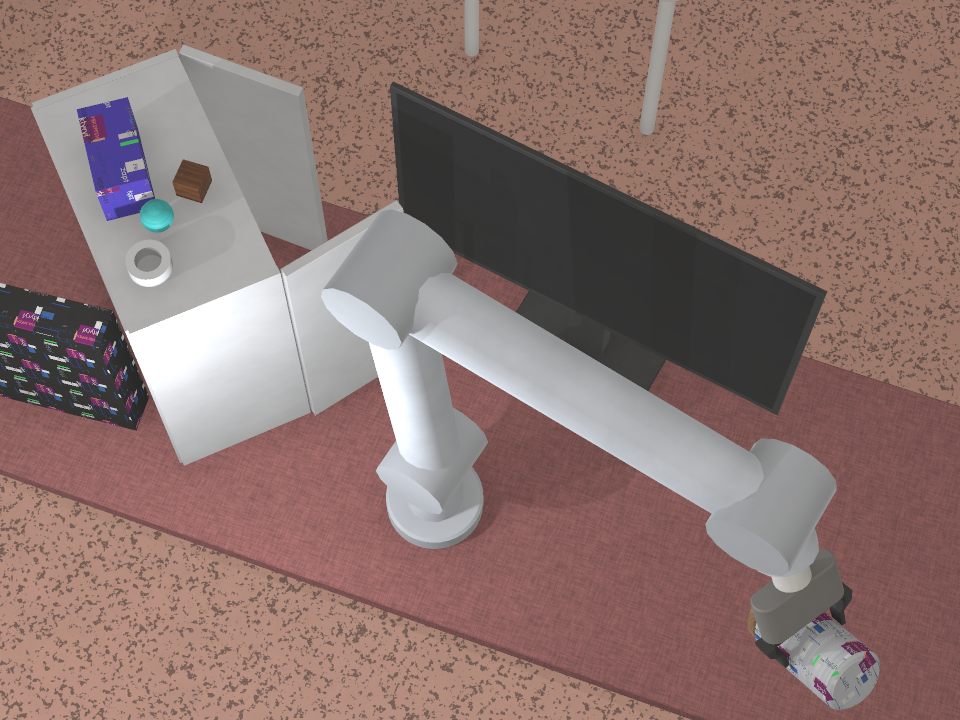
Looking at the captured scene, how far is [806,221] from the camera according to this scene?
3.389 meters

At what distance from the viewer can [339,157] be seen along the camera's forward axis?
3.443m

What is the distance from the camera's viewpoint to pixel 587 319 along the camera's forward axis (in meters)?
2.443

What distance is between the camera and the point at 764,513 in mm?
1874

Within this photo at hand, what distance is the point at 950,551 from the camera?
243.7cm

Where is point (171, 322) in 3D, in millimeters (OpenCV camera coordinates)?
(-361, -44, 2113)

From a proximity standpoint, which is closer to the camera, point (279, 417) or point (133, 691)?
point (279, 417)

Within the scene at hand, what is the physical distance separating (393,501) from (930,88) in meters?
1.633

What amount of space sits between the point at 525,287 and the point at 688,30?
128.2cm

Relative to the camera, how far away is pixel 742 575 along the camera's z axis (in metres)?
2.423

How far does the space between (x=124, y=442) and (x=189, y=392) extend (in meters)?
0.249

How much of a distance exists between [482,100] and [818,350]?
0.808m

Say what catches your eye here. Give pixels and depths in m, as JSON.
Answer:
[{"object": "jar", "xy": [829, 661], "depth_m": 2.007}, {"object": "cube", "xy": [192, 181], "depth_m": 2.139}]

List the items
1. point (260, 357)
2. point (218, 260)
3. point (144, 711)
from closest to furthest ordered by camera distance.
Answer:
point (218, 260), point (260, 357), point (144, 711)

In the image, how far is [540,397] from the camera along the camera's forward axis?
1.878 m

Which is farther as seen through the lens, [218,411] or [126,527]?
[126,527]

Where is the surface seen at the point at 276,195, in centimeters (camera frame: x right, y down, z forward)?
(-28.2, -22.8, 250.2)

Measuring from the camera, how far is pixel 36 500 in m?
3.159
